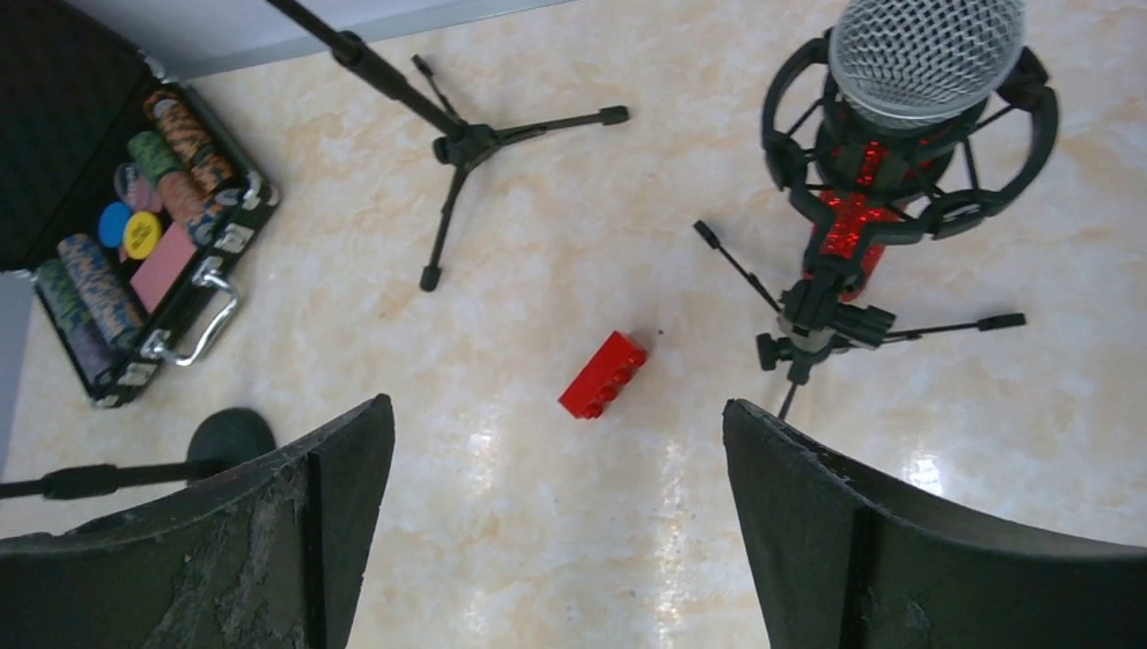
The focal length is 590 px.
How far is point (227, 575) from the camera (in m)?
0.08
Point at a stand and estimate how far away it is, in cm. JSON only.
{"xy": [467, 142], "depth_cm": 45.0}
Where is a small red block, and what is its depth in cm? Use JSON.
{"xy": [607, 372], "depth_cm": 39.5}
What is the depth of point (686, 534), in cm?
39.3
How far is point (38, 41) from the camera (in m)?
0.56
